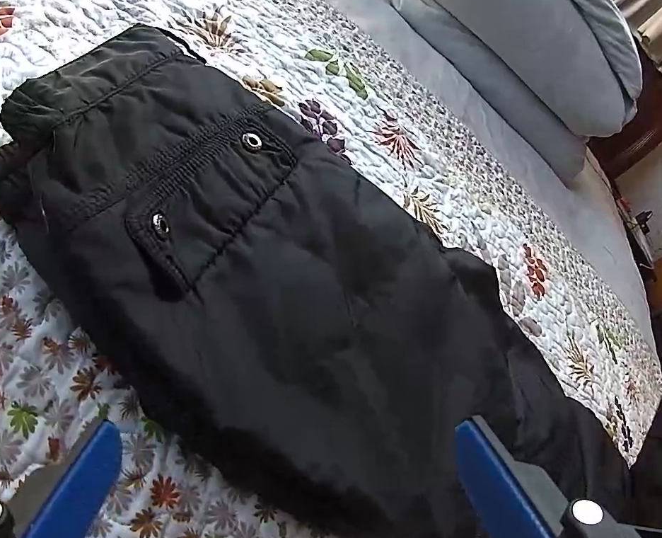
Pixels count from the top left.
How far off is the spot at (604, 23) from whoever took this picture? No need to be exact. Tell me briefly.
Looks like 0.77 metres.
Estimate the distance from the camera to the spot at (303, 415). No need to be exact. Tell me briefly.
Looks like 0.18 metres.
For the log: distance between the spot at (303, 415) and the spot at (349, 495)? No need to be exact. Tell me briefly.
About 0.04 metres apart.
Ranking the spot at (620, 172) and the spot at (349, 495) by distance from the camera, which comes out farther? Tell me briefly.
It's the spot at (620, 172).
